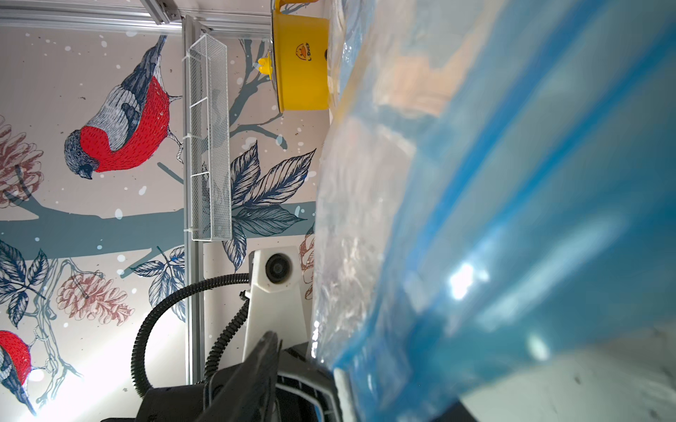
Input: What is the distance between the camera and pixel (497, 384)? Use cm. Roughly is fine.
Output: 12 centimetres
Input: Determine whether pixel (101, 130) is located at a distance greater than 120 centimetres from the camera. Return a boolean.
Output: false
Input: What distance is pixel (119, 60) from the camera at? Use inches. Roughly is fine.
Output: 24 inches
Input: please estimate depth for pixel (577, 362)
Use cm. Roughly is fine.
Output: 9 centimetres
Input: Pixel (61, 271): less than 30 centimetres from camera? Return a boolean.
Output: false
